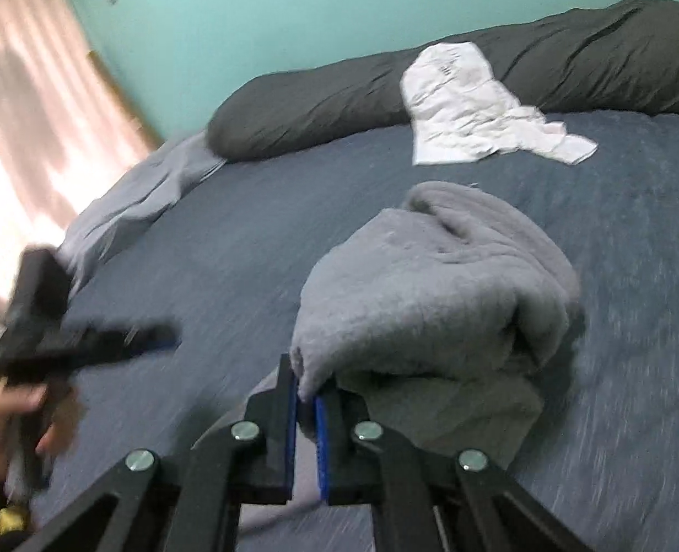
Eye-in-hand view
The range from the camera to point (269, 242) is 61.3 cm.
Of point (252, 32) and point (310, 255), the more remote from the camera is point (252, 32).
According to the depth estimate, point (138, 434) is 36.1 cm from the camera.
